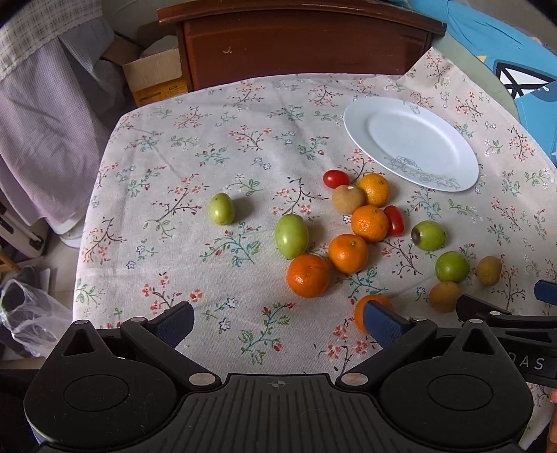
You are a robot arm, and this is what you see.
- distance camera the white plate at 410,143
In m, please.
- about 0.304m
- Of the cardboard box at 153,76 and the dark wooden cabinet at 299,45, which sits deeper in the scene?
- the cardboard box
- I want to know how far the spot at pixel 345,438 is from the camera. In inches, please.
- about 1.6in
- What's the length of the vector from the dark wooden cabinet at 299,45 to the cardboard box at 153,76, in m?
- about 0.304m
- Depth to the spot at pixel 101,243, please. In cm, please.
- about 21.7cm
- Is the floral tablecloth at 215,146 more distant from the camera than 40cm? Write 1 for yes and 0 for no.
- 0
